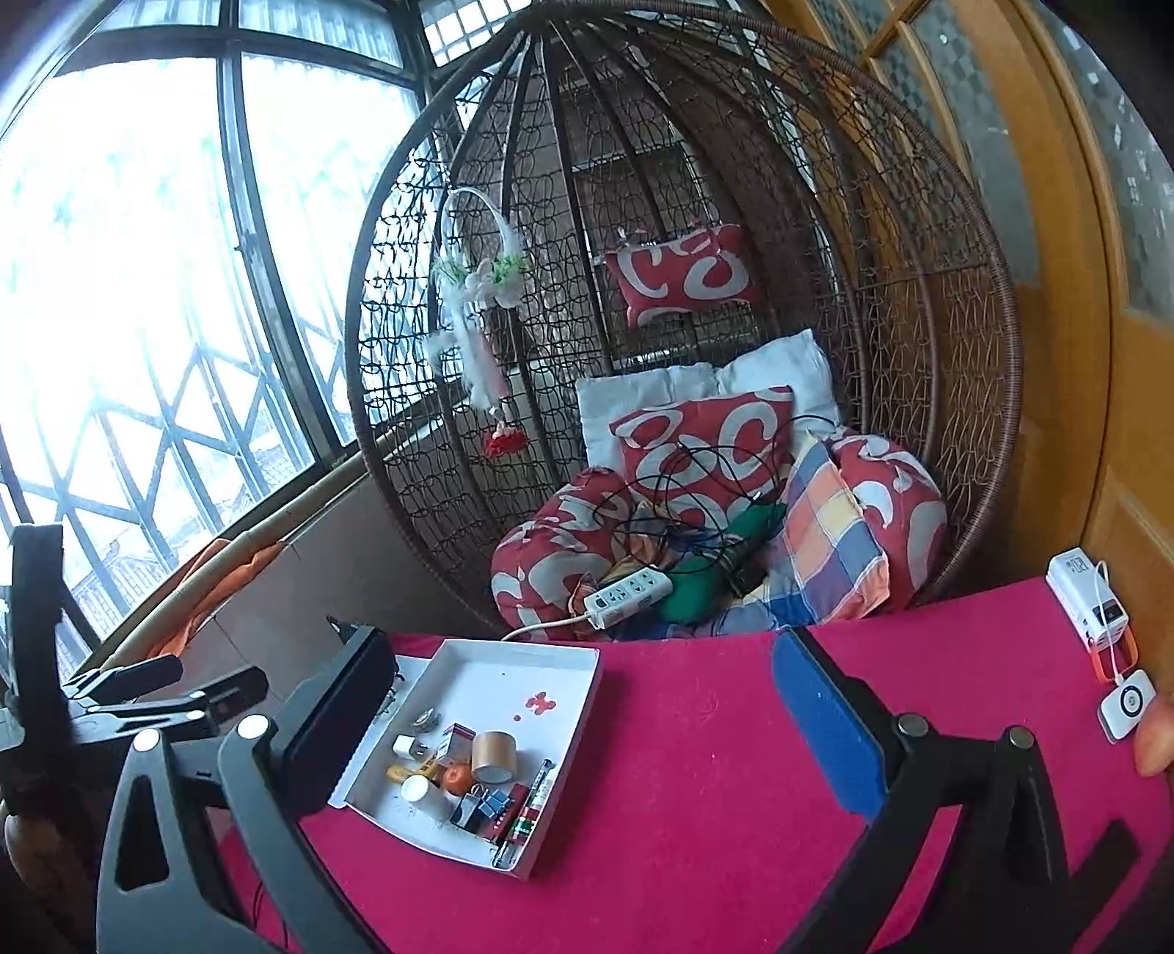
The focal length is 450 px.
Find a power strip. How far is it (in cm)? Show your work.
Location: (646, 588)
Edges: (587, 617), (666, 575)
Apparent span = √((666 − 587)² + (617 − 575)²) = 89 px
Physical span ≈ 12.7 cm
Depth = focal length × physical span / apparent span = 450 × 12.7 / 89 = 64.2 cm
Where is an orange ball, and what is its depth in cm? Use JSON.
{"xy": [458, 780], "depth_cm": 40.0}
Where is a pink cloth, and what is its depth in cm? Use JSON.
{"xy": [698, 829], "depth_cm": 31.1}
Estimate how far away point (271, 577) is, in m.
0.57
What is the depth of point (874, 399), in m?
0.68
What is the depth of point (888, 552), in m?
0.42
